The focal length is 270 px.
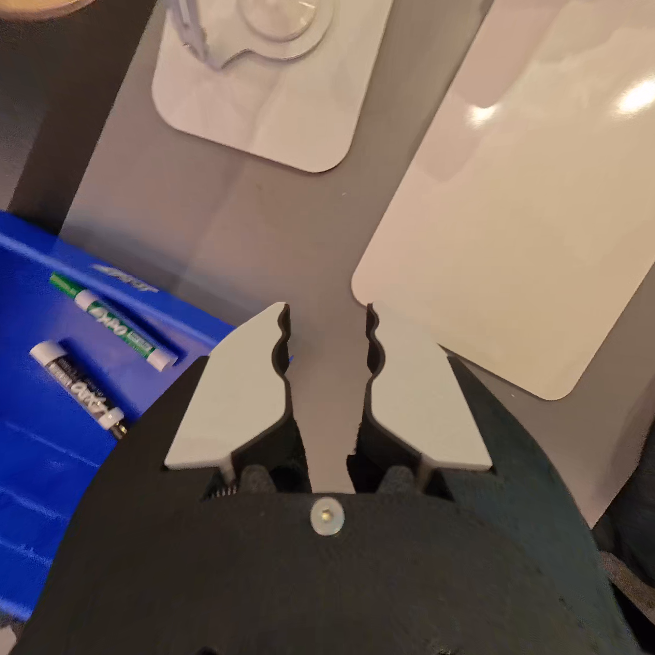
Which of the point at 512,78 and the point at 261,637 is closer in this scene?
the point at 261,637

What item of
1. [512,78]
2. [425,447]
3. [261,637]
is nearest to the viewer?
[261,637]

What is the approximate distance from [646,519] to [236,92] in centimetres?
55.0

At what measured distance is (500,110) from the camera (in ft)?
0.75

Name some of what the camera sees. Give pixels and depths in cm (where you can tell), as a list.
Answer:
- whiteboard (514,212): 23.8 cm
- black marker (78,386): 24.1 cm
- green marker (113,322): 24.1 cm
- blue bin (42,461): 24.9 cm
- clear plastic holder (262,32)

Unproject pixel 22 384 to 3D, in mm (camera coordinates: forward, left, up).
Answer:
(259, 288, -54)

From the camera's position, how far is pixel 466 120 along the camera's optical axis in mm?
230

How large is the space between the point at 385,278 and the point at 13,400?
1.207 feet

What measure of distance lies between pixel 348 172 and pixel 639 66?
0.814 feet

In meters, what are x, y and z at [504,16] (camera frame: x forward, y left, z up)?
(0.221, -0.142, 0.250)

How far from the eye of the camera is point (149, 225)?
0.24 m

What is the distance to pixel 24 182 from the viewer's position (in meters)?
0.24

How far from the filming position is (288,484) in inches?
10.52

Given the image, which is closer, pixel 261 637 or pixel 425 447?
pixel 261 637

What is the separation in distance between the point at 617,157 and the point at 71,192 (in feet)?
1.54

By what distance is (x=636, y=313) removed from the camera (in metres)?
0.25

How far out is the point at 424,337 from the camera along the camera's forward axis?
0.10 m

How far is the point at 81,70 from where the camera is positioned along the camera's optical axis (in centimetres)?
22.9
